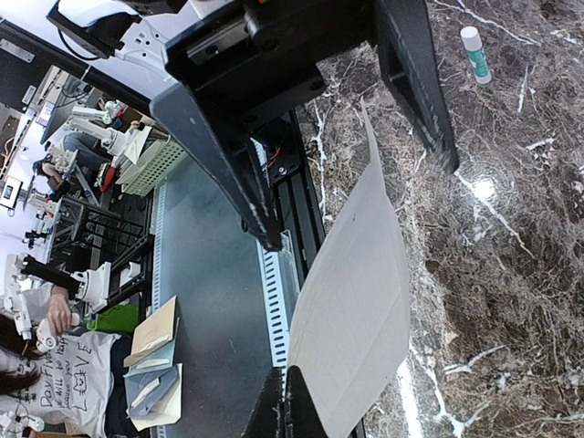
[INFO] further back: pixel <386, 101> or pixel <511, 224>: pixel <386, 101>
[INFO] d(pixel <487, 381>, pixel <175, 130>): 349 mm
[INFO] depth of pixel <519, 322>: 245 mm
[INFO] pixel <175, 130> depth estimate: 117 mm
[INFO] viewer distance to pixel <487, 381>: 245 mm
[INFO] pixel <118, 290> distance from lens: 823 mm
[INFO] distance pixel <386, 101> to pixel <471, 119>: 144 mm
